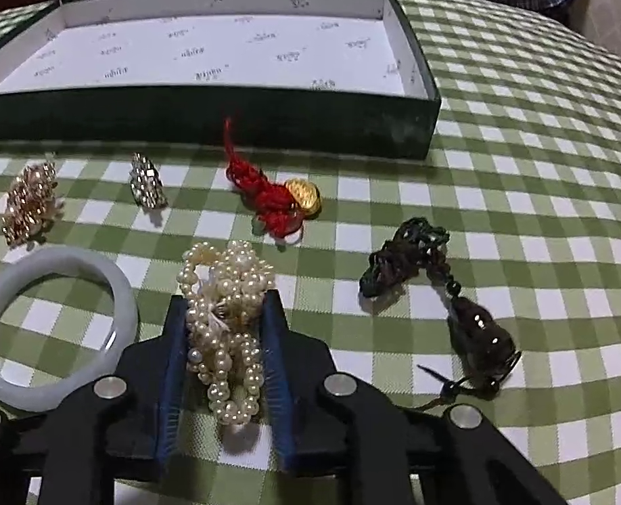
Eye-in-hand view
The distance between the lens and the point at [560, 346] is 14 cm.
Of the point at [515, 105] and the point at [312, 357], the one farther from the camera is the point at [515, 105].
The point at [560, 346] lies at a distance from the point at [312, 357] of about 11 cm.
